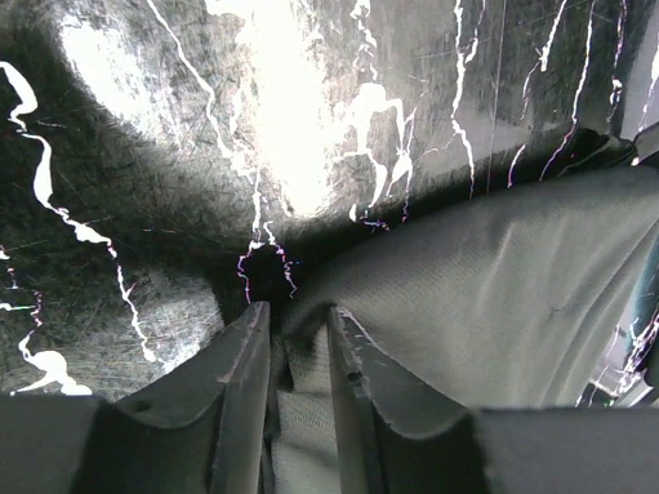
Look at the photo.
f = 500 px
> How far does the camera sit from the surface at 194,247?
About 5.6 inches.
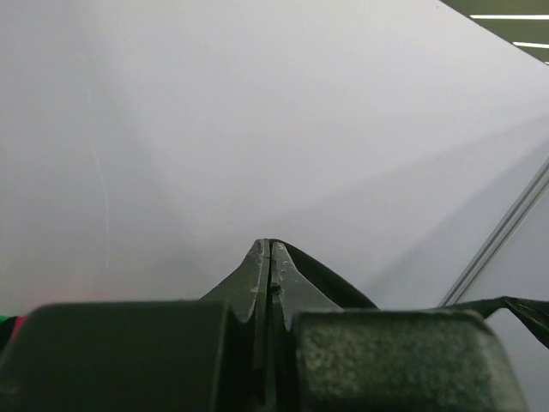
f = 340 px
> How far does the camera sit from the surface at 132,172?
About 24.1 inches.
